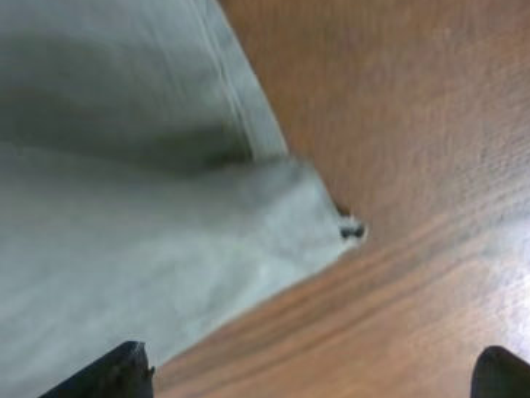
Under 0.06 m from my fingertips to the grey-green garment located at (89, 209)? no
